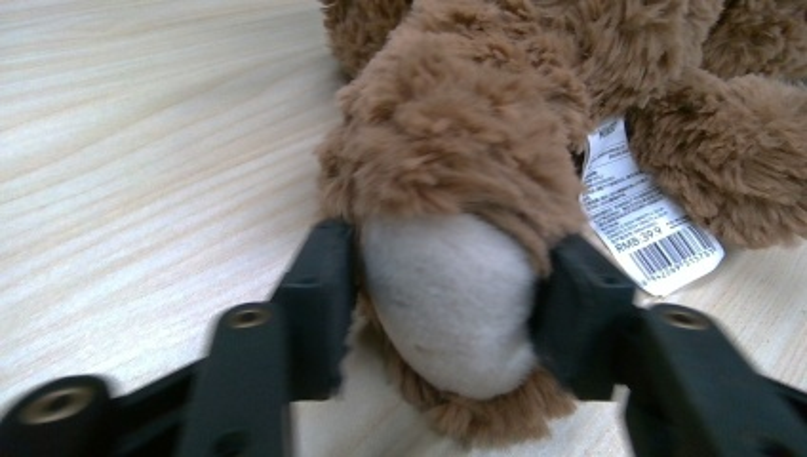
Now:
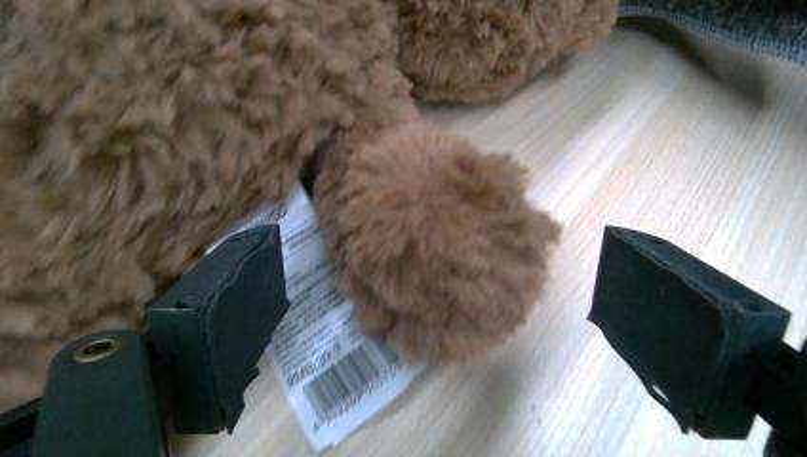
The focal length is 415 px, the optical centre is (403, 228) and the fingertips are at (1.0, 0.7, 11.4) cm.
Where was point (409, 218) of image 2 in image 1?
[781, 125]
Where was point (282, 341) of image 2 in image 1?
[606, 221]
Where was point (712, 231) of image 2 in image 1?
out of view
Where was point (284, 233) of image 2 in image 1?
[608, 145]
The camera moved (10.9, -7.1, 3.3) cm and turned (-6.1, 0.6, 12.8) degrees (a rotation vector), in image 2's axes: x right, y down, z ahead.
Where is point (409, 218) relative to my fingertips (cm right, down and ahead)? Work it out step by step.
Match in image 1: (781, 125)
Lens distortion: small
With the camera's turn undone = (781, 125) rotated by (6.1, -0.6, -12.8) degrees = (751, -7)
Parallax in x = 751 − 409 = 342 px
Pixels from centre = 751 − 403 = 348 px
Depth = (focal length × move right − pixels from centre × move ahead) ÷ parallax = (415 × 10.9 − 348 × 3.3) ÷ 342 = (4523.5 − 1148.4) ÷ 342 = 3375.1 ÷ 342 = 9.9 cm
Right of the camera = (x − centre x) × depth ÷ focal length = (409 − 403) × 9.9 ÷ 415 = 0.1 cm
Down from the camera = (y − centre y) × depth ÷ focal length = (218 − 228) × 9.9 ÷ 415 = -0.2 cm
From the fingertips = (right, down, depth) − fingertips = (0.1, -0.2, 9.9) − (1.0, 0.7, 11.4) = (-0.9, -0.9, -1.5) cm
Between the fingers? maybe
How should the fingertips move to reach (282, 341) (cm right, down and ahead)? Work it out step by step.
Match in image 1: (606, 221)
Lens distortion: small
With the camera's turn undone = (606, 221) rotated by (6.1, -0.6, -12.8) degrees = (592, 132)
Parallax in x = 592 − 282 = 310 px
Pixels from centre = 592 − 403 = 189 px
Depth = (focal length × move right − pixels from centre × move ahead) ÷ parallax = (415 × 10.9 − 189 × 3.3) ÷ 310 = (4523.5 − 623.7) ÷ 310 = 3899.8 ÷ 310 = 12.6 cm
Right of the camera = (x − centre x) × depth ÷ focal length = (282 − 403) × 12.6 ÷ 415 = -3.7 cm
Down from the camera = (y − centre y) × depth ÷ focal length = (341 − 228) × 12.6 ÷ 415 = 3.4 cm
From the fingertips = (right, down, depth) − fingertips = (-3.7, 3.4, 12.6) − (1.0, 0.7, 11.4) = (-4.7, 2.7, 1.2) cm
Between the fingers? no
